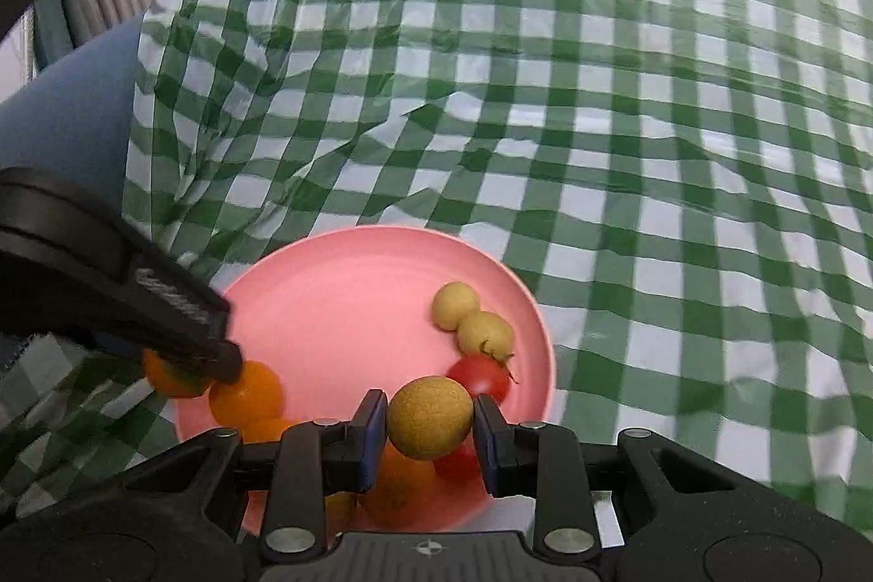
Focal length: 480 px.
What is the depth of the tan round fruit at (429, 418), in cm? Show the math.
Actual size ≈ 2.4 cm
Opposite edges: (429, 376), (429, 460)
Size in pixels = 460 - 376 = 84 px
Depth = focal length × actual size / size in pixels = 480 × 2.4 / 84 = 13.7 cm
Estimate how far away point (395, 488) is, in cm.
18.0
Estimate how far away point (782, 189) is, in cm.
31.5
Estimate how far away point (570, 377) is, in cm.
23.7
